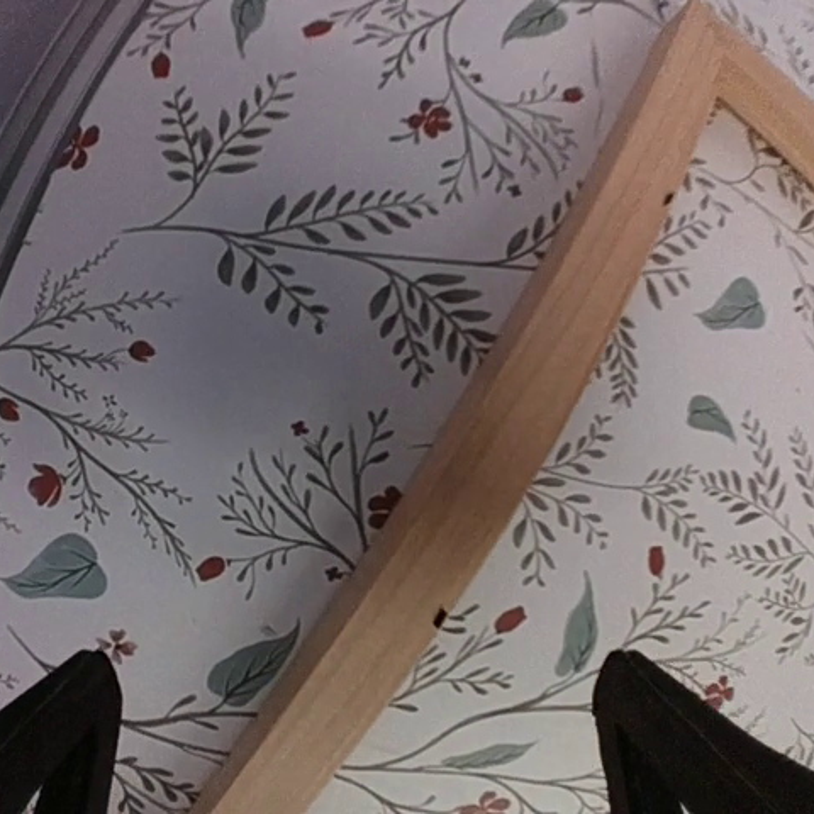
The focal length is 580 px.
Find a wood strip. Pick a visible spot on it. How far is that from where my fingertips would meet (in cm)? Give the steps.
Where the fingertips would meet: pixel (357, 691), depth ≈ 9.4 cm
Wood strip: pixel (509, 416), depth ≈ 13.1 cm
Forward = object depth - fingertip depth = 13.1 - 9.4 = 3.7 cm
Right of the fingertips ≈ 3.5 cm
Down from the fingertips ≈ -4.8 cm
Straight-line distance = sqrt(forward^2 + right^2 + down^2) = sqrt(3.7^2 + 3.5^2 + (-4.8)^2) = 7.0 cm
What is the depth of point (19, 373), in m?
0.15
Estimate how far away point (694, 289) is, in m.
0.16
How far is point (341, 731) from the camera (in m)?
0.13
